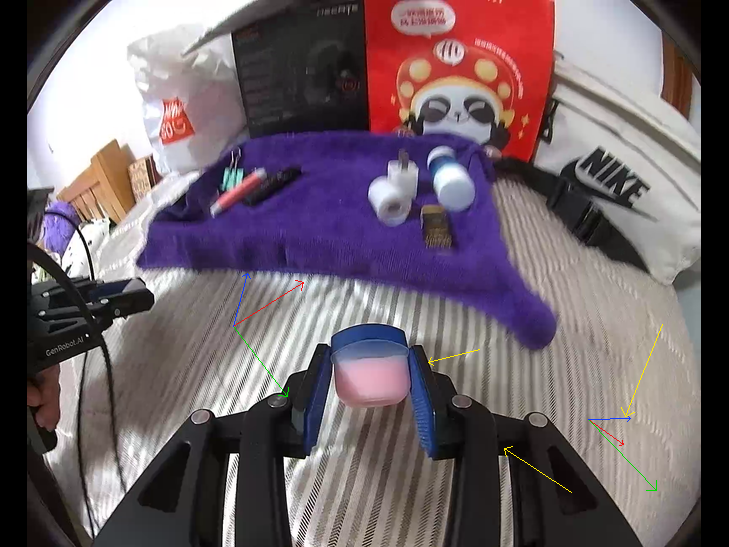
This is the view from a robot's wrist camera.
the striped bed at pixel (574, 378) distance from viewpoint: 4.9 inches.
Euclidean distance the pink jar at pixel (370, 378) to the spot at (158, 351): 6.9 inches.
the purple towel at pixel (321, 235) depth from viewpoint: 6.3 inches.
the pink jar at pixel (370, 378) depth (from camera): 4.1 inches.
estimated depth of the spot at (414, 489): 3.9 inches.
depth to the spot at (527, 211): 9.4 inches.
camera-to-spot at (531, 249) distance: 7.9 inches.
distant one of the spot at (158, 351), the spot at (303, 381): The spot at (158, 351).
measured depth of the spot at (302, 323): 6.5 inches.
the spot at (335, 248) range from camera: 6.2 inches.
